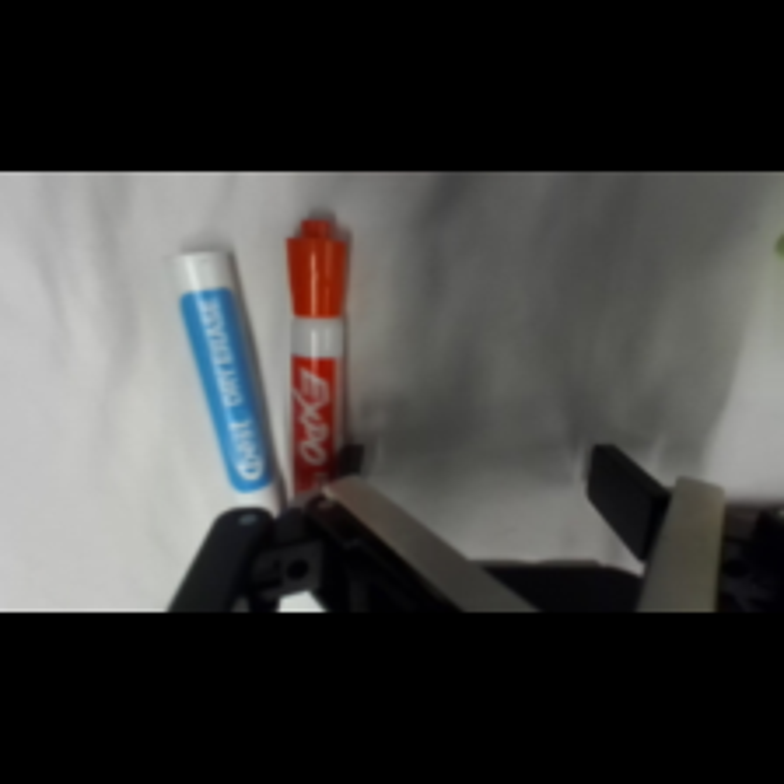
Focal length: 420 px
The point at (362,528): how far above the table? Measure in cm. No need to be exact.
Approximately 5 cm.
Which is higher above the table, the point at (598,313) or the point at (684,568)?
The point at (684,568).
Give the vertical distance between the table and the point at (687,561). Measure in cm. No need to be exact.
Approximately 7 cm.
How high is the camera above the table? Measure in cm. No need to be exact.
Approximately 14 cm.
